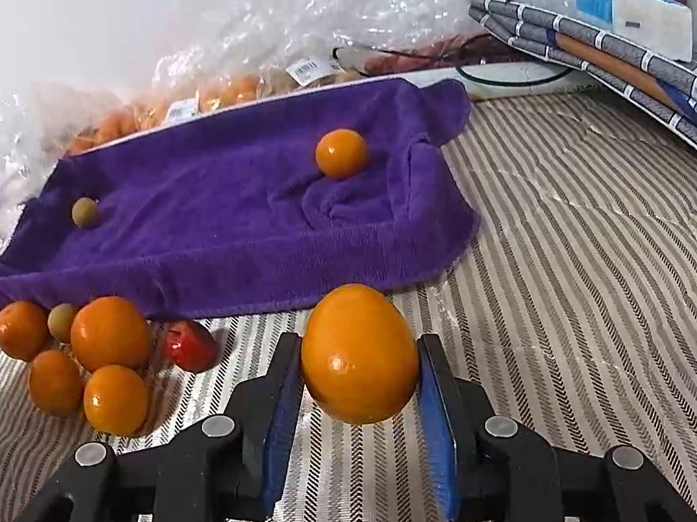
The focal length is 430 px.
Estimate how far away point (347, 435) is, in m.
0.148
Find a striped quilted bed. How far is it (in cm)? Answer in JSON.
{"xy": [662, 265], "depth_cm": 17.3}
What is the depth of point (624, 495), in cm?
5.2
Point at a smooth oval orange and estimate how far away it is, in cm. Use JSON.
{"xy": [359, 355], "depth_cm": 10.0}
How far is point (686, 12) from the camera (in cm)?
26.2
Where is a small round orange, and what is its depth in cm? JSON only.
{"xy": [342, 153], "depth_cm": 27.0}
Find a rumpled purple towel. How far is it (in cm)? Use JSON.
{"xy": [225, 224], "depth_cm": 27.1}
